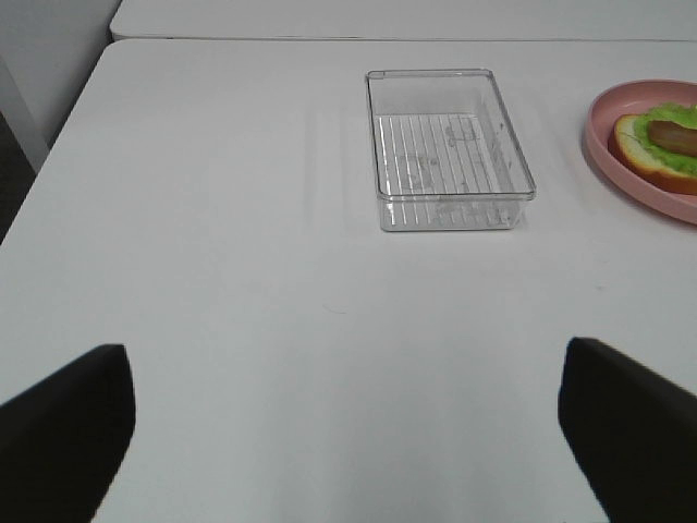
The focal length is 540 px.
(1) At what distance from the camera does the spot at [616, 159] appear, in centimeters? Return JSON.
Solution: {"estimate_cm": 53.1}
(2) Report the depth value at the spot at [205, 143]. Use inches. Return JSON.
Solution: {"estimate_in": 21.8}
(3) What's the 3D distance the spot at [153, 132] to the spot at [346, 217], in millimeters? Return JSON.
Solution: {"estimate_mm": 233}
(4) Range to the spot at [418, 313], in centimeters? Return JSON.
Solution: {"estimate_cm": 42.1}
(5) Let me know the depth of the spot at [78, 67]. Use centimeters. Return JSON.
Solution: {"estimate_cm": 64.0}
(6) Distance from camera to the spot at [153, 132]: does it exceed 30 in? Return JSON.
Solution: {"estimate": false}
